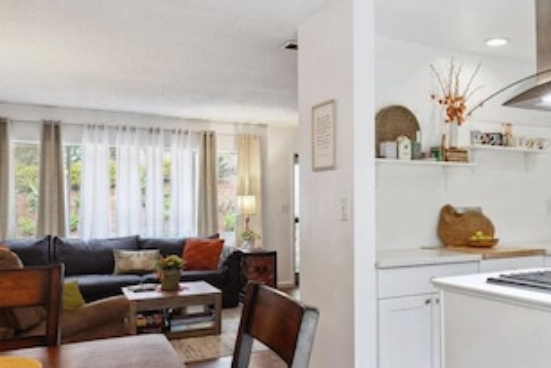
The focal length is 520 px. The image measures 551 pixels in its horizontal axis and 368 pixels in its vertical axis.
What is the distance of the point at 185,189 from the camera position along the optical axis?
23.9 feet

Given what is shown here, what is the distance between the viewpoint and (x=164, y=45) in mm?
4027

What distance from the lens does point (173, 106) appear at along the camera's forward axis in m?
6.56

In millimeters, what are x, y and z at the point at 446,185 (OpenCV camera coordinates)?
(1206, 10, 3498)

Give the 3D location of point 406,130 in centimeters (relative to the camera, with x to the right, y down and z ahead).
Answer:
(89, -36, 338)

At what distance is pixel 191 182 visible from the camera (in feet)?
24.0

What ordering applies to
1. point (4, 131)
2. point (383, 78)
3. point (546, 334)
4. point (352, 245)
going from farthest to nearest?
point (4, 131) > point (383, 78) > point (352, 245) > point (546, 334)

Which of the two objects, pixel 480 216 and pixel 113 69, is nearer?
pixel 480 216

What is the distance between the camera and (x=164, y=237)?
6.93 m

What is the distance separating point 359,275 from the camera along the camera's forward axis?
269 cm

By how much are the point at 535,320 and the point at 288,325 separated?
0.90 metres

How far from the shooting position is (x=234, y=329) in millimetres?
5044

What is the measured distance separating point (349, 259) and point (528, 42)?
2.02 meters

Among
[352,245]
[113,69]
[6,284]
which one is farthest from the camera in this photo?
[113,69]

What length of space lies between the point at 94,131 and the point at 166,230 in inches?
58.5

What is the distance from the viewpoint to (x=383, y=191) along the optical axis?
332 cm

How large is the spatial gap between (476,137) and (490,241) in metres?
0.75

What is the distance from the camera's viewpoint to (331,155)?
9.68ft

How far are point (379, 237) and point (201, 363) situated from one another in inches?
67.2

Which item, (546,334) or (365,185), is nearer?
(546,334)

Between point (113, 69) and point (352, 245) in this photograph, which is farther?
point (113, 69)

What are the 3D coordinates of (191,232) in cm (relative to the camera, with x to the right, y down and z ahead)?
(-105, 65, 726)

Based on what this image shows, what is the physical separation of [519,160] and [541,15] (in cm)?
223
